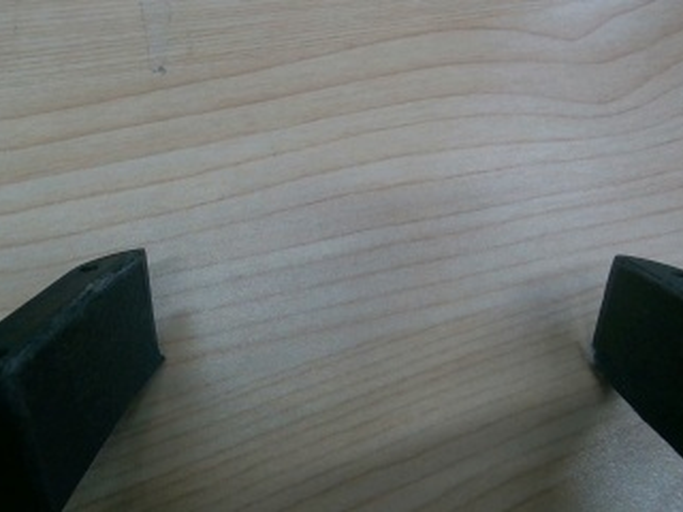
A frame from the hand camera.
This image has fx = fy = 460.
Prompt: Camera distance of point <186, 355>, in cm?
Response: It's roughly 9.7 cm from the lens.

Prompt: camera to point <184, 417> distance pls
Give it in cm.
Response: The camera is 9.1 cm from point <184, 417>.

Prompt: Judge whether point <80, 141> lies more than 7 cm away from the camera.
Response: Yes

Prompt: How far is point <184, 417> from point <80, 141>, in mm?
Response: Roughly 76 mm in a straight line.

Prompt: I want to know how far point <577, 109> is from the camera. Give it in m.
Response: About 0.127 m from the camera.

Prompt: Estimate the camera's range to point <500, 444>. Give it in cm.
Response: Roughly 9.1 cm from the viewpoint.

